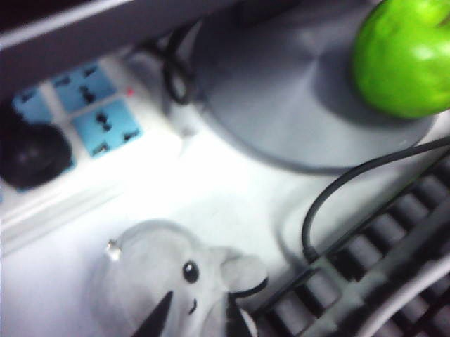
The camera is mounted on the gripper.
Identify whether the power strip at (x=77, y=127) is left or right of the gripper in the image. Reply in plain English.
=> My answer: left.
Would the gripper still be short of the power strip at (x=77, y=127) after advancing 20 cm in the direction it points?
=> No.
